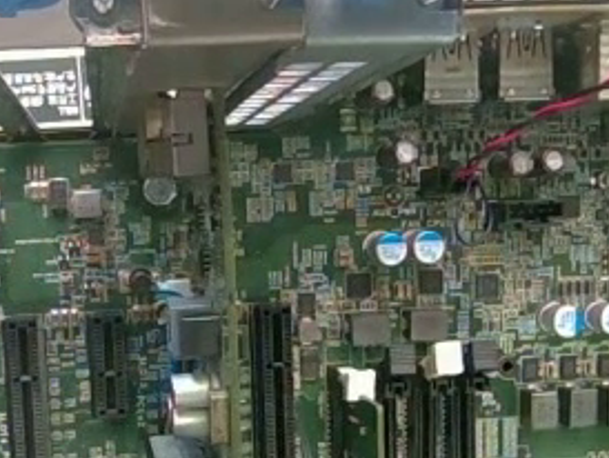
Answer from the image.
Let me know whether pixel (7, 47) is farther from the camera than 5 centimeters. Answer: Yes.
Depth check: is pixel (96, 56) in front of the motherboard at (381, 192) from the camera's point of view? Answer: Yes.
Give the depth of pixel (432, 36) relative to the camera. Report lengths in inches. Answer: Close to 4.6 inches.
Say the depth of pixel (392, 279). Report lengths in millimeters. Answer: Approximately 229 millimeters.
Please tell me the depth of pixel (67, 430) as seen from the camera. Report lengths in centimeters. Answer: I'd say 21.2 centimeters.
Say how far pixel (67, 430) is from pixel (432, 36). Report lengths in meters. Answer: About 0.141 meters apart.
